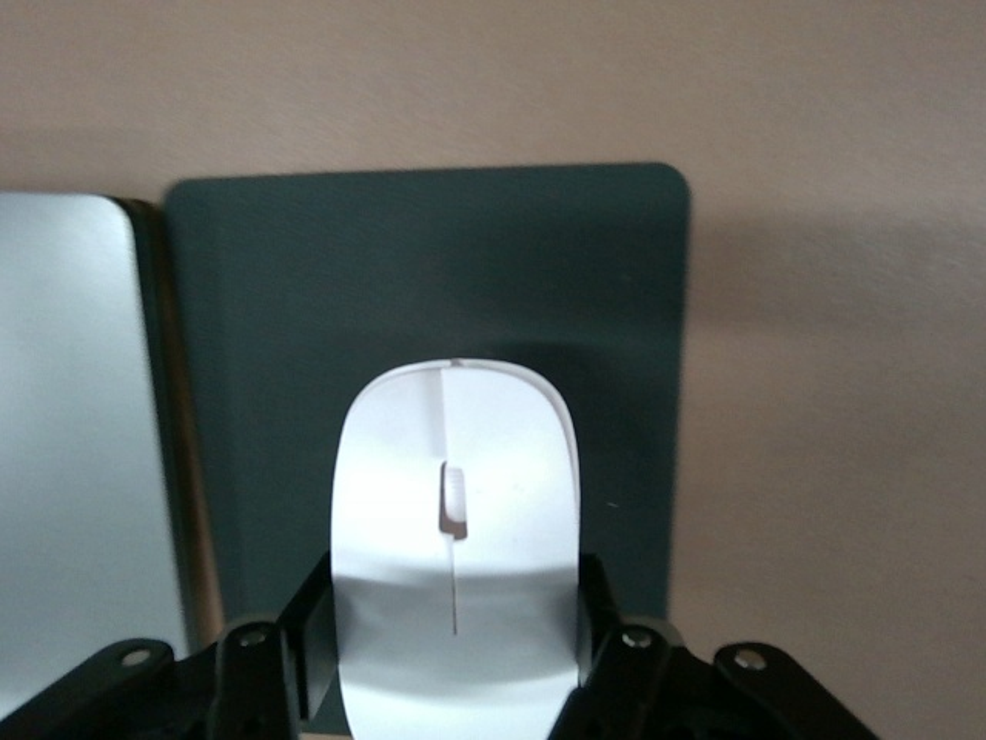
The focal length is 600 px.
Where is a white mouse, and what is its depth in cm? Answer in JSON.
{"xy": [456, 484], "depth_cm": 13.4}
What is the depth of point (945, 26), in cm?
15.8
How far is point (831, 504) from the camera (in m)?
0.192
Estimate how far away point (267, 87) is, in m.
0.175
